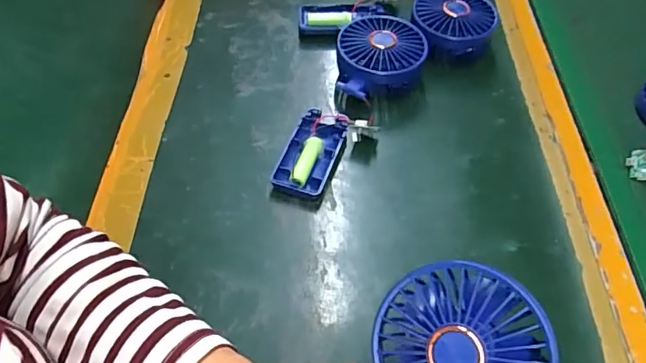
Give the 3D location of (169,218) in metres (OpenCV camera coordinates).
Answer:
(-0.125, 0.030, 0.411)

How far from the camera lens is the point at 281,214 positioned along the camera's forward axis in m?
0.422

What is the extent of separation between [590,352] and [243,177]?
0.971ft

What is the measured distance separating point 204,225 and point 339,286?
0.121m

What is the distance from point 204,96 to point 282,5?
0.570 ft

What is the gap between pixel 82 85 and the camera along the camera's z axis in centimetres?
156.1

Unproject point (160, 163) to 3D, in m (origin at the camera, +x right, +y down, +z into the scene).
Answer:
(-0.146, -0.016, 0.454)

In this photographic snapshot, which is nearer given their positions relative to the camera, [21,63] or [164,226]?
[164,226]

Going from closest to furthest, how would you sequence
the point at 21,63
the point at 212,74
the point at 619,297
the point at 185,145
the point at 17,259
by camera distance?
the point at 17,259, the point at 619,297, the point at 185,145, the point at 212,74, the point at 21,63

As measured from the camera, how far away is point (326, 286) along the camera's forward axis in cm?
38.1

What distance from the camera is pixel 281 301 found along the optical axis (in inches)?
14.61

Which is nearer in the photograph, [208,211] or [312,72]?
[208,211]

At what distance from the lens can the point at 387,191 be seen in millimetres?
438

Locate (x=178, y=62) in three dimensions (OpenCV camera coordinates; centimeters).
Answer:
(-15.2, -12.6, 53.4)

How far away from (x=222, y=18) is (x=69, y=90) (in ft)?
3.857

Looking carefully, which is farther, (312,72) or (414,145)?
(312,72)

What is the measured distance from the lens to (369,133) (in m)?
0.475

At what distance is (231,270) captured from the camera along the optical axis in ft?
1.268

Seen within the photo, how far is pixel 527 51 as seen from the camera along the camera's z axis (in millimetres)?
559

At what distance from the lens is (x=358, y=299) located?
372 millimetres

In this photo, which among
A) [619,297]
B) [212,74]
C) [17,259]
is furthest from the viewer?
[212,74]

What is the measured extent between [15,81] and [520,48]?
1534 mm

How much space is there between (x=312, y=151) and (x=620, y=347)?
0.277 metres
